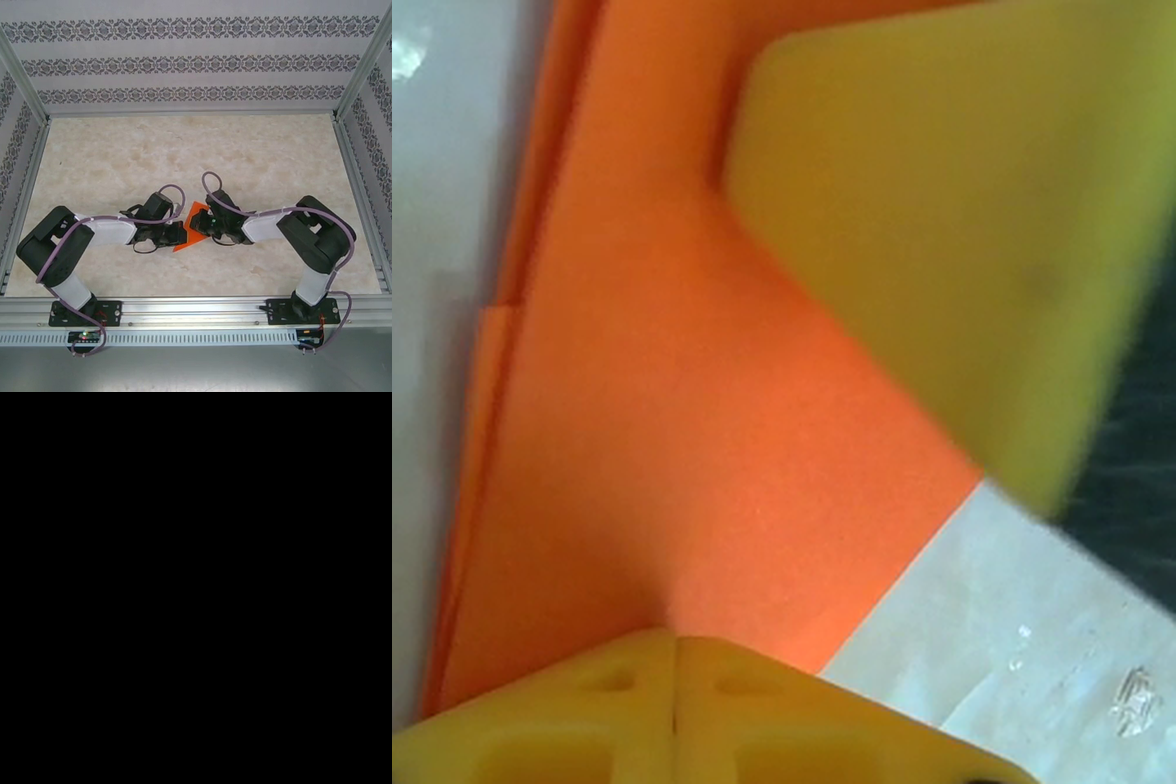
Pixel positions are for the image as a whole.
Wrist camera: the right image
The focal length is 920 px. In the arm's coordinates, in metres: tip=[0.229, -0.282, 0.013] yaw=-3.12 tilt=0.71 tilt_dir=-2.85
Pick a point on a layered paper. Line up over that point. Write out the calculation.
Layered paper: pixel (709, 410)
Going straight down, the gripper lands at: (664, 672)
Gap right in the image ≈ 0.006 m
Gap up in the image ≈ 0.028 m
Image right, in the arm's axes = (cos(yaw), sin(yaw)) = (cos(-3.12), sin(-3.12)) = (-1.000, -0.022)
Image up, in the arm's axes = (-sin(yaw), cos(yaw)) = (0.022, -1.000)
Move = gap right × image right + gap up × image up = 0.006 × (-1.000, -0.022) + 0.028 × (0.022, -1.000) = (-0.005, -0.028) m
Goal = tip + move = (0.229, -0.282) + (-0.005, -0.028) = (0.224, -0.310) m
Length of the move = √((-0.005)² + (-0.028)²) = 0.028 m
Lined up before moving (within 0.02 m)? 0.028 ≥ 0.02, so no
